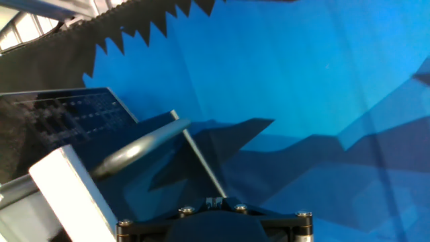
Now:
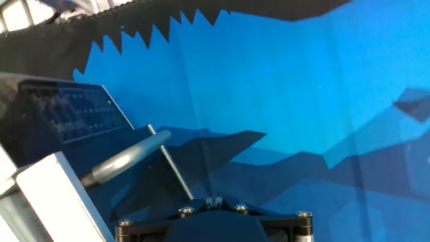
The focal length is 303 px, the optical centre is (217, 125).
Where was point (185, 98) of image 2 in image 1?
[189, 91]
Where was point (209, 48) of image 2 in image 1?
[207, 38]
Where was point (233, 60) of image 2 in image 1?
[232, 47]
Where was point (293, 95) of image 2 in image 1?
[299, 76]
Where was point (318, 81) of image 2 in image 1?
[325, 58]
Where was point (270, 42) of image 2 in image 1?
[268, 24]
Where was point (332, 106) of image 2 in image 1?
[342, 83]
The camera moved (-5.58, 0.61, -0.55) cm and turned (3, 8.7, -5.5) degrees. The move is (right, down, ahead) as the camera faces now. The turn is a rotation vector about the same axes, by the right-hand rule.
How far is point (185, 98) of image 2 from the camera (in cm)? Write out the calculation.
Same point in image 1: (189, 91)
Lens distortion: small
Corrected for the turn = (189, 91) rotated by (-3, -8.7, 5.5) degrees = (145, 102)
Disparity in x = 145 − 185 = -40 px
Pixels from centre = 145 − 217 = -72 px
Depth = (focal length × move right − pixels from centre × move ahead) ÷ disparity = (303 × (-5.58) − (-72) × (-0.55)) ÷ (-40) = (-1690.74 − 39.6) ÷ (-40) = -1730.34 ÷ (-40) = 43.3 cm
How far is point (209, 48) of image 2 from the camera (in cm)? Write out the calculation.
Same point in image 1: (207, 38)
Lens distortion: small
Corrected for the turn = (207, 38) rotated by (-3, -8.7, 5.5) degrees = (169, 51)
Disparity in x = 169 − 209 = -40 px
Pixels from centre = 169 − 217 = -48 px
Depth = (focal length × move right − pixels from centre × move ahead) ÷ disparity = (303 × (-5.58) − (-48) × (-0.55)) ÷ (-40) = (-1690.74 − 26.4) ÷ (-40) = -1717.14 ÷ (-40) = 42.9 cm
